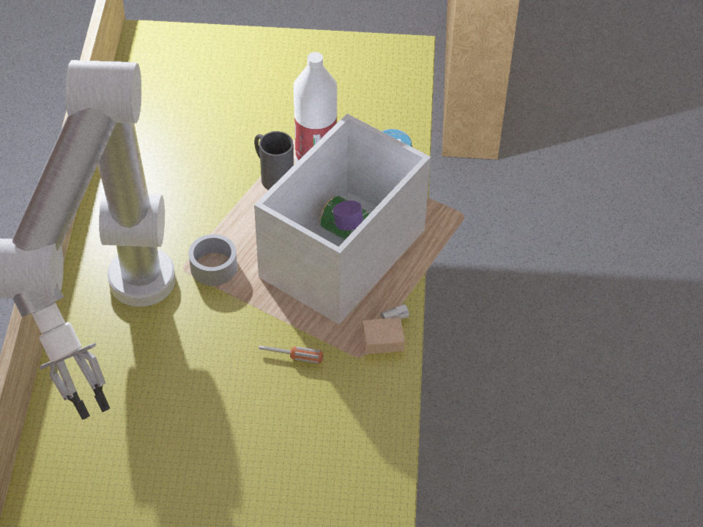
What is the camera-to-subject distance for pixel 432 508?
350.1cm

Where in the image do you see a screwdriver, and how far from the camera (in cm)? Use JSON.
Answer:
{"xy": [299, 353], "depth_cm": 269.2}

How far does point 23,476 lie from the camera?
2.545 meters

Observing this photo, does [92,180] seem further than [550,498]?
No

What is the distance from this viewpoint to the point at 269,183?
2966 millimetres

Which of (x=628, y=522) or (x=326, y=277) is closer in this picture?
(x=326, y=277)

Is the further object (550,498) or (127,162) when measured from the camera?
(550,498)

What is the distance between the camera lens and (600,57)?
178.43 inches

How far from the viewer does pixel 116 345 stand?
2729mm

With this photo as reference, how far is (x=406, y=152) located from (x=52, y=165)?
29.43 inches

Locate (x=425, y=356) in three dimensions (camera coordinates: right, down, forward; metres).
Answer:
(0.199, 0.248, 3.789)

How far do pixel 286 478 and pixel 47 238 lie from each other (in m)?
0.616

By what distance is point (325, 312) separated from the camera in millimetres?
2768

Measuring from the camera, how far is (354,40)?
129.15 inches

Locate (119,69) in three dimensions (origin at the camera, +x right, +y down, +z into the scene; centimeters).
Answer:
(-38.0, -31.7, 231.9)

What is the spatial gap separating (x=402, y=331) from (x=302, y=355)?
197mm

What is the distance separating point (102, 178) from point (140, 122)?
0.600 metres

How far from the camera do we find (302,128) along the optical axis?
289.5cm
